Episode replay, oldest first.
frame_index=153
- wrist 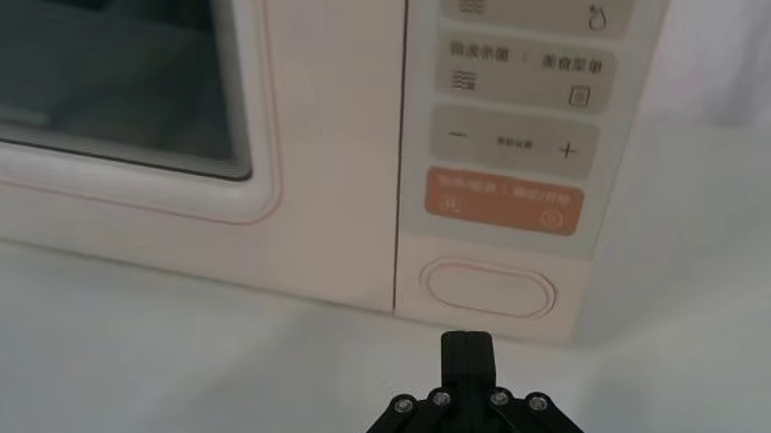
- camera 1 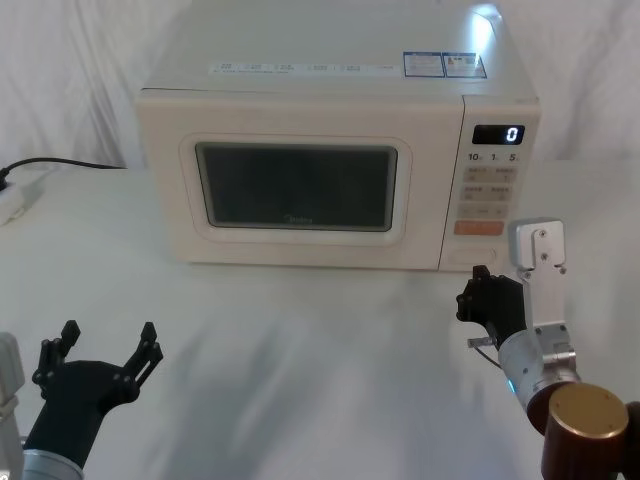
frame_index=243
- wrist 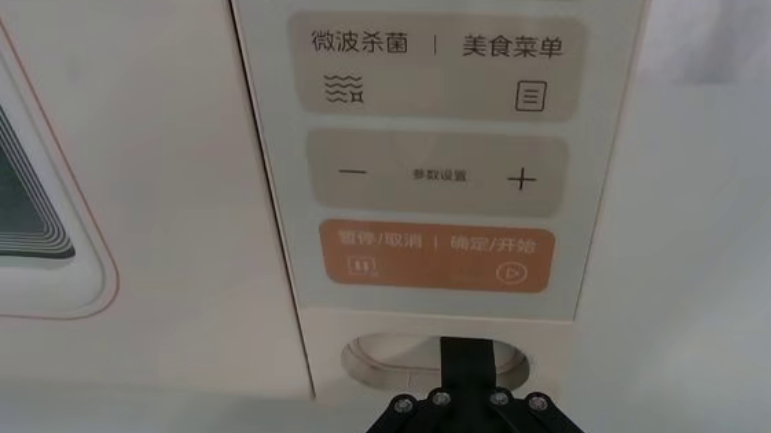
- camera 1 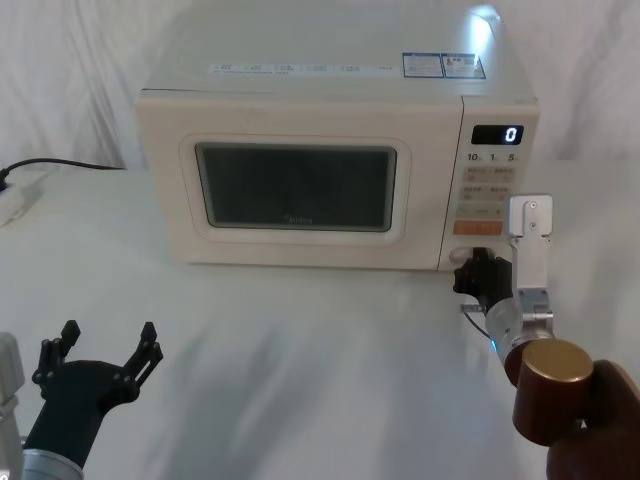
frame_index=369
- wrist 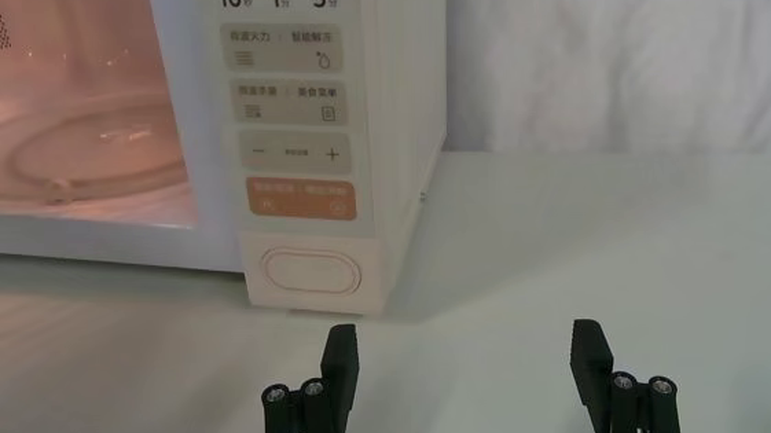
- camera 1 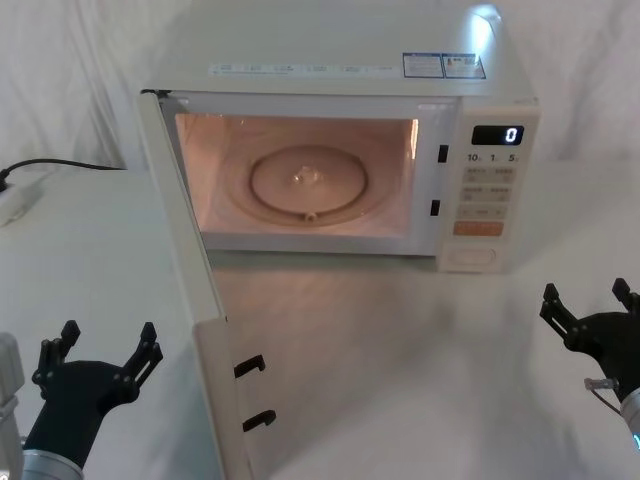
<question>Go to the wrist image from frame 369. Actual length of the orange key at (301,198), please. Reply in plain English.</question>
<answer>5.8 centimeters or so.</answer>
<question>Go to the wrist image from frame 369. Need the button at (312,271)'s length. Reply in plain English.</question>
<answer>It's about 5.5 centimeters long.</answer>
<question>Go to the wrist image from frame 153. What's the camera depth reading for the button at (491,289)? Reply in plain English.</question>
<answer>It's about 23.1 centimeters away.</answer>
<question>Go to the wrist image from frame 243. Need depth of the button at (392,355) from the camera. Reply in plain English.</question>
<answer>The button at (392,355) sits about 16.9 centimeters away.</answer>
